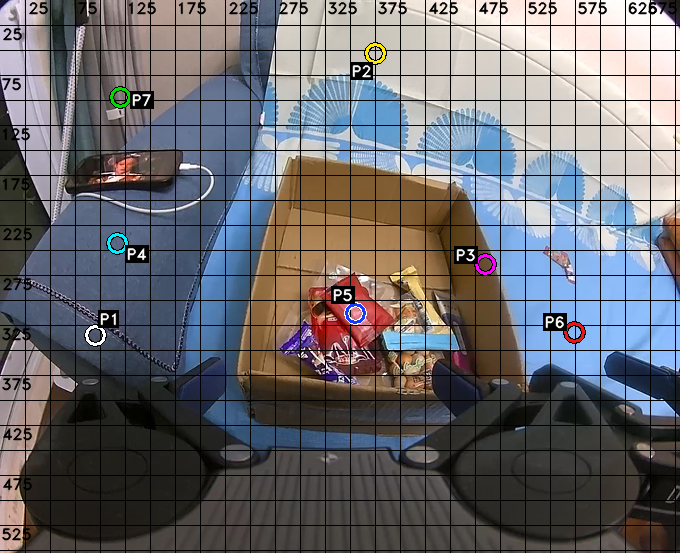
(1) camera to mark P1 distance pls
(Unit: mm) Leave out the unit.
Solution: 228
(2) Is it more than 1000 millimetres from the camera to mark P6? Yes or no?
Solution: no
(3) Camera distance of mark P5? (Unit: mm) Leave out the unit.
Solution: 371
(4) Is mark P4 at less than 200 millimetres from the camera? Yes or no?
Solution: no
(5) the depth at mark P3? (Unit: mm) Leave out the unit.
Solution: 387
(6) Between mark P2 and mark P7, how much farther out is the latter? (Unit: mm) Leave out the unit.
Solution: 105
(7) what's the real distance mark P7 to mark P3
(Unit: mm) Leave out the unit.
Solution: 1024
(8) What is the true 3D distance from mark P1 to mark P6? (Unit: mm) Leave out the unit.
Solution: 728
